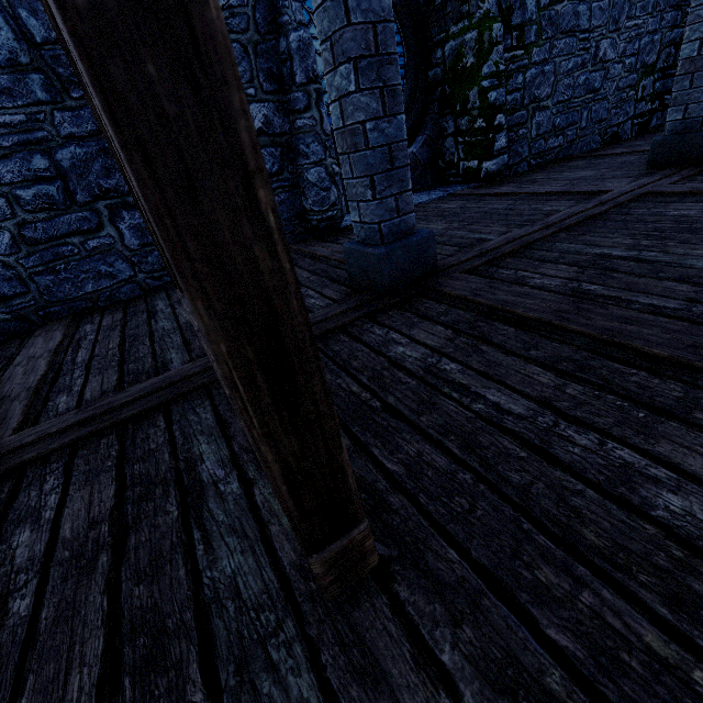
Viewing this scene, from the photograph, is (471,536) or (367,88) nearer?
(471,536)

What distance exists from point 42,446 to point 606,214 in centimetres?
472

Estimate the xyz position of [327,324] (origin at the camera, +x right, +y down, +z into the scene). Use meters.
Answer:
(-0.16, -0.18, 2.40)

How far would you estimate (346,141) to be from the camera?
2340 mm

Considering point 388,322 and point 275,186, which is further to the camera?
point 275,186

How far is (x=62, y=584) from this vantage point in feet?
3.75

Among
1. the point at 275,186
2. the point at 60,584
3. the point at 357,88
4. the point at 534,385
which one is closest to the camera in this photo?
the point at 60,584

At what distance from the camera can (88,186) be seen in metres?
3.72

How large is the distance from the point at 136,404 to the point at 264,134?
3.84 m

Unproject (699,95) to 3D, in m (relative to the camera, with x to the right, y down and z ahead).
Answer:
(4.03, -2.97, 4.07)

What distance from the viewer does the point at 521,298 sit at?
2.17m

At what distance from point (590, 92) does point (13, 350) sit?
10.1 meters

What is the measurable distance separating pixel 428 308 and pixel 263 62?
387cm

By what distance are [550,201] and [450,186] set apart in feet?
9.44

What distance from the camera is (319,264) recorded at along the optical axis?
3.87m

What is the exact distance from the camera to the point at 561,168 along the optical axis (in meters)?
6.15

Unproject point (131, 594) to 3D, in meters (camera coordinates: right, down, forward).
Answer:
(-0.67, 0.74, 1.07)

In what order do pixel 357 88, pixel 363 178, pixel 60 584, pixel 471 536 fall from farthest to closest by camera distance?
pixel 363 178 > pixel 357 88 > pixel 60 584 > pixel 471 536

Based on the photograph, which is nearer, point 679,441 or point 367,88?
point 679,441

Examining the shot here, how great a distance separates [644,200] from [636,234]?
1.21 meters

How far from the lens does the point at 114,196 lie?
3861mm

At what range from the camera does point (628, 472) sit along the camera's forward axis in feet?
3.57

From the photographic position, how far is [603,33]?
6.60 meters
